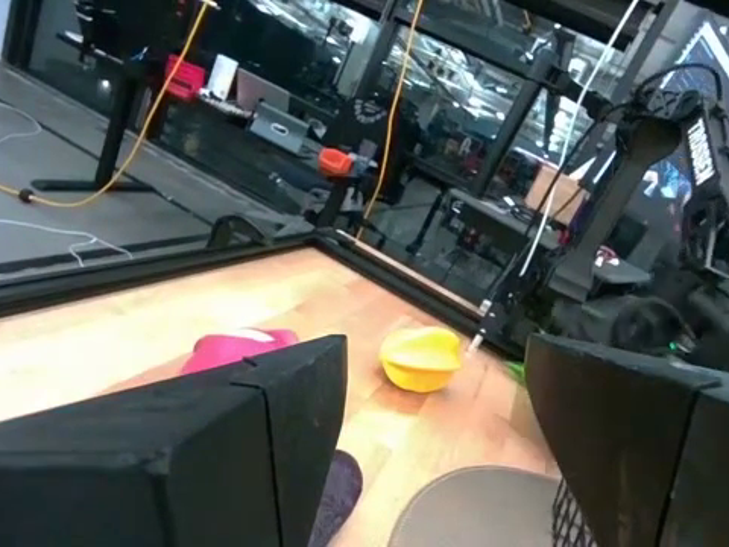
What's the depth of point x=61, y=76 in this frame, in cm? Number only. 369.7
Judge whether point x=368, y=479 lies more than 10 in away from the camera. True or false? true
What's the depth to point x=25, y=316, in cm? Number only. 38.0
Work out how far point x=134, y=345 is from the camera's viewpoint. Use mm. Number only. 402
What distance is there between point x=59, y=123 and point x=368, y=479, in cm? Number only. 379.9
